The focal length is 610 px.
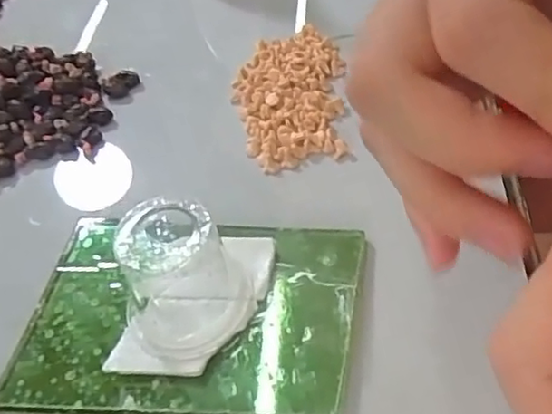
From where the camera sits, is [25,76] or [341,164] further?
[25,76]

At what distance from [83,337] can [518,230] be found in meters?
0.139

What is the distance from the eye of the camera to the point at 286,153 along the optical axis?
0.802ft

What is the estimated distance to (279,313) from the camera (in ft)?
0.649

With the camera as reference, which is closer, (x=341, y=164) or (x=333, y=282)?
(x=333, y=282)

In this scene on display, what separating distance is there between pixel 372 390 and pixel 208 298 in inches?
2.31

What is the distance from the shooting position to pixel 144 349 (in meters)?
0.196

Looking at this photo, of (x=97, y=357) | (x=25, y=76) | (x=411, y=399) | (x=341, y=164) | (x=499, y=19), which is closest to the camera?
(x=499, y=19)

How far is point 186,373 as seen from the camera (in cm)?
19.1

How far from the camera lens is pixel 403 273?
8.07 inches

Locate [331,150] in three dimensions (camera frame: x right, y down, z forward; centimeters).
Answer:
(2.3, -2.3, 24.7)

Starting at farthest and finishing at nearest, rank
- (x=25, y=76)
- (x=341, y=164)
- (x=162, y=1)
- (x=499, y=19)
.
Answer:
1. (x=162, y=1)
2. (x=25, y=76)
3. (x=341, y=164)
4. (x=499, y=19)

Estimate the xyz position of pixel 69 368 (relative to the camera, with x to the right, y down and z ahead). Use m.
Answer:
(-0.060, 0.047, 0.200)

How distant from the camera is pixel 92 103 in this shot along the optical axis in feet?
0.924

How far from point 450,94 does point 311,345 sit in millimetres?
95

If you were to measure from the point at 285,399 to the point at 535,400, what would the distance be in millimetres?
82

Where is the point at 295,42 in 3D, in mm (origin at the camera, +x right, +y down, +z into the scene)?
(10, -81, 291)

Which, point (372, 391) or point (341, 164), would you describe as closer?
point (372, 391)

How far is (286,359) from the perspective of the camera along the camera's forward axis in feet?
0.620

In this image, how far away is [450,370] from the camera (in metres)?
0.181

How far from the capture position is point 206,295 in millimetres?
204

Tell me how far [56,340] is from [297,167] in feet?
0.335
